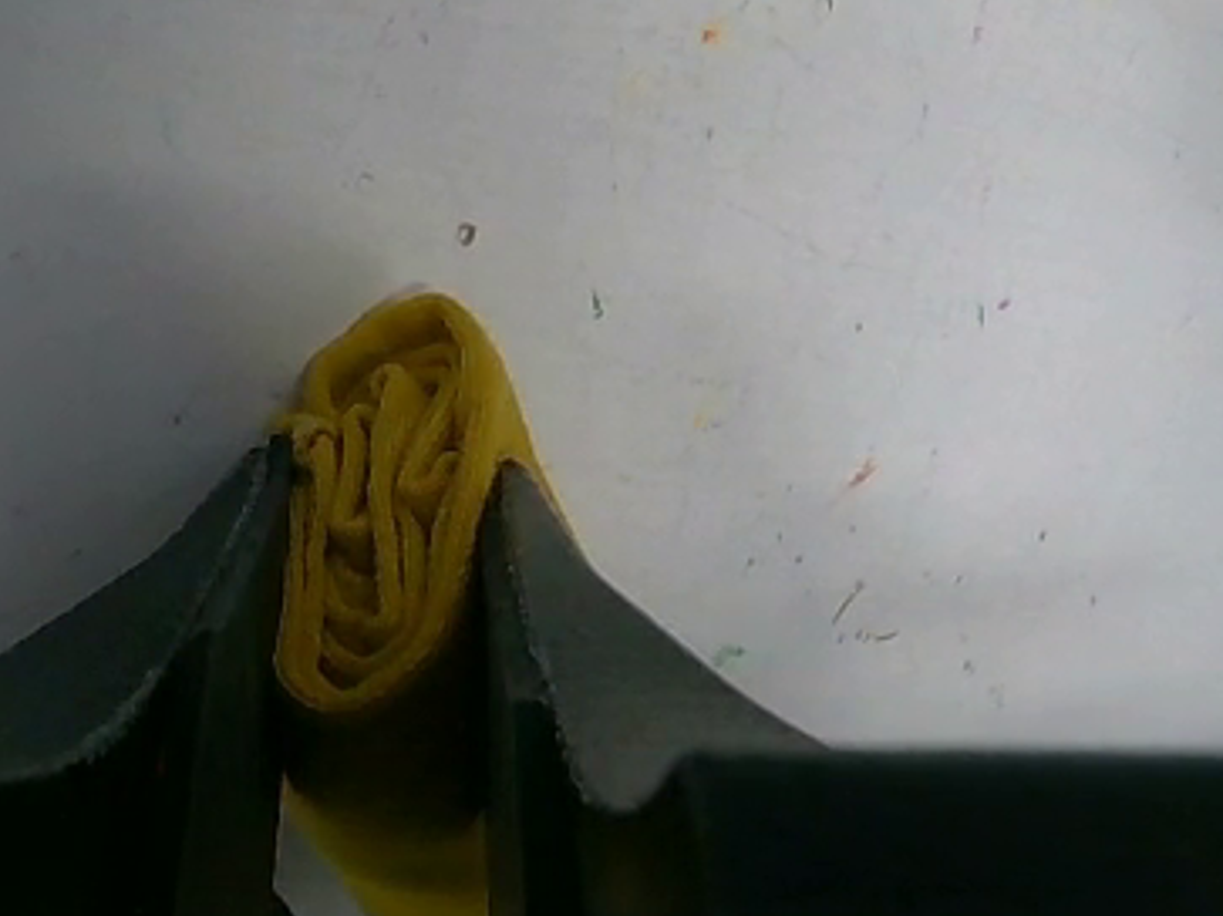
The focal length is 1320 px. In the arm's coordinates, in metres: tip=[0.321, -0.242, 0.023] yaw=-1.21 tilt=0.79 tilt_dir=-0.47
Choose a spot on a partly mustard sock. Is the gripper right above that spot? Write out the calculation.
Partly mustard sock: at (402, 429)
Spot straight below the gripper: (394, 485)
Offset right in the picture ≈ 0.002 m
Offset up in the picture ≈ 0.007 m
Picture right, in the arm's axes = (cos(yaw), sin(yaw)) = (cos(-1.21), sin(-1.21)) = (0.353, -0.936)
Picture up, in the arm's axes = (-sin(yaw), cos(yaw)) = (0.936, 0.353)
Move = offset right × picture right + offset up × picture up = 0.002 × (0.353, -0.936) + 0.007 × (0.936, 0.353) = (0.007, 0.001) m
Goal = tip + move = (0.321, -0.242) + (0.007, 0.001) = (0.328, -0.241) m
Length of the move = √(0.007² + 0.001²) = 0.007 m
Lined up (within 0.02 m)? 0.007 < 0.02, so yes
